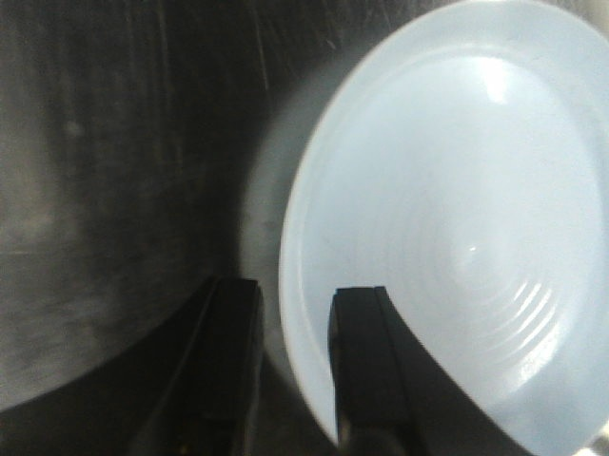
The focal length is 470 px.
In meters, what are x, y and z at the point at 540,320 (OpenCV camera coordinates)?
(0.111, 0.051, 0.210)

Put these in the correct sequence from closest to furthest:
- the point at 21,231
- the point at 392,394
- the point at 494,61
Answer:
the point at 392,394, the point at 21,231, the point at 494,61

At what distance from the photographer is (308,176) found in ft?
0.518

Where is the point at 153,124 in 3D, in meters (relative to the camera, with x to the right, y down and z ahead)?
(-0.043, -0.026, 0.145)

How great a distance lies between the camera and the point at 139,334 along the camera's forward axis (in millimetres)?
149

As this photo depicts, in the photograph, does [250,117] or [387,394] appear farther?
[250,117]

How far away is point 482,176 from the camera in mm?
194

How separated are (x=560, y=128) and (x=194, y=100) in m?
0.160

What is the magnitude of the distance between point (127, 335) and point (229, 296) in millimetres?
65

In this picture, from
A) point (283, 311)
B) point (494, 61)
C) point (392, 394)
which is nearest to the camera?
point (392, 394)

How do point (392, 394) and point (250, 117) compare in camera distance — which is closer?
point (392, 394)

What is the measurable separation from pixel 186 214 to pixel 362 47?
8.5cm

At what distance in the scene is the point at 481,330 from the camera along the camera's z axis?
19.9cm

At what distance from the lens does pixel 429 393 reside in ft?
0.241

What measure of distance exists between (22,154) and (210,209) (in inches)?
2.19

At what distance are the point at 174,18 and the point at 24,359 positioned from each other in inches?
4.37

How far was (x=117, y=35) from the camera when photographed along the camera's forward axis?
13.9cm

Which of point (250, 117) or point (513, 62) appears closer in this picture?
point (250, 117)

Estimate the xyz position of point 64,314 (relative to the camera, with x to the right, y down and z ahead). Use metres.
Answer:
(-0.068, 0.032, 0.141)

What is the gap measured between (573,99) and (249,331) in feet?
0.603

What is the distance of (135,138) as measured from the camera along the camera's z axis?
0.144m

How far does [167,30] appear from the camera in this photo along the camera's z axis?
0.144 meters

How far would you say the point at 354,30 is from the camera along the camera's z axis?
16.6 cm
